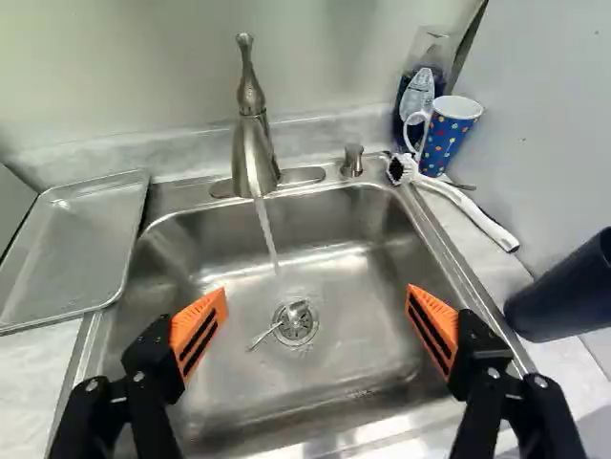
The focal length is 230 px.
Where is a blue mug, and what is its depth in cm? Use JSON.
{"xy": [452, 117], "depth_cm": 39.6}
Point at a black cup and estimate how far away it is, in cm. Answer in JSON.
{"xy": [567, 303], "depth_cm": 23.9}
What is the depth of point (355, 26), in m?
0.41
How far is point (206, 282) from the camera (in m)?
0.58
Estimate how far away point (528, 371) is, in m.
0.30
